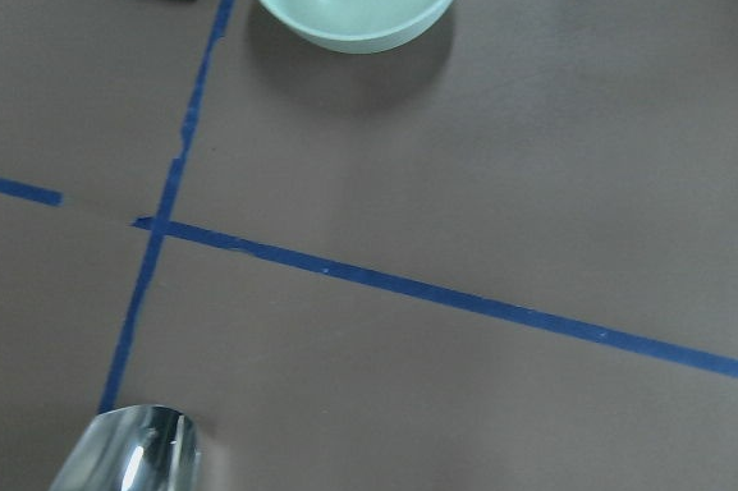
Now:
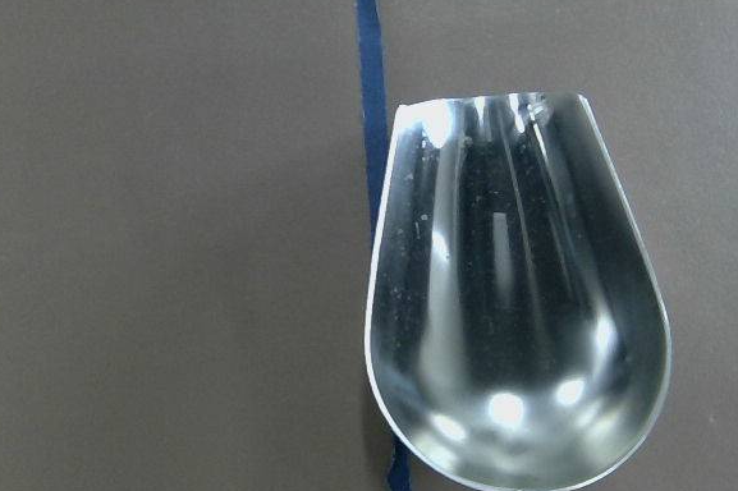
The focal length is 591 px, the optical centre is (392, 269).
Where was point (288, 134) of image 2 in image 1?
[57, 388]
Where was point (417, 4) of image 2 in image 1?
[160, 333]
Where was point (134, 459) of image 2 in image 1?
out of view
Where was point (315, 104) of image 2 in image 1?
[79, 374]
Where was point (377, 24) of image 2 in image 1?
[132, 337]
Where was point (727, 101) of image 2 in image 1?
[321, 468]
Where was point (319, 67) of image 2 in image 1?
[89, 351]
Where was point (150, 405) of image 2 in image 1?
out of view
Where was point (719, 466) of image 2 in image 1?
out of view
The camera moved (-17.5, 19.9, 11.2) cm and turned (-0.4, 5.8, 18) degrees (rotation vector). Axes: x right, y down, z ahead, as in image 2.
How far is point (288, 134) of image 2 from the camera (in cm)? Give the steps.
In image 1: (57, 388)
Lens distortion: small
Corrected for the turn = (57, 388) rotated by (0.4, -5.8, -18) degrees = (32, 504)
Disparity in y = 504 - 134 = 370 px
Pixels from centre = 504 - 269 = 235 px
Depth = (focal length * move down - pixels from centre * move ahead) / disparity = (591 * 19.9 - 235 * 11.2) / 370 = (11760.9 - 2632) / 370 = 9128.9 / 370 = 24.7 cm
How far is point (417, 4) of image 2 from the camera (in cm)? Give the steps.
In image 1: (160, 333)
Lens distortion: small
Corrected for the turn = (160, 333) rotated by (0.4, -5.8, -18) degrees = (122, 413)
Disparity in y = 413 - 4 = 409 px
Pixels from centre = 413 - 269 = 144 px
Depth = (focal length * move down - pixels from centre * move ahead) / disparity = (591 * 19.9 - 144 * 11.2) / 409 = (11760.9 - 1612.8) / 409 = 10148.1 / 409 = 24.8 cm
